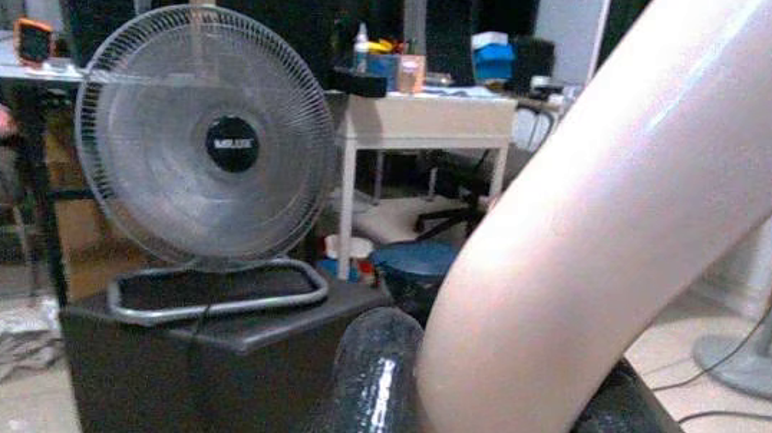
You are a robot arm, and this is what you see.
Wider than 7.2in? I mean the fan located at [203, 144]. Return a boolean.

True

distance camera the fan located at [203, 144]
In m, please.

0.916m

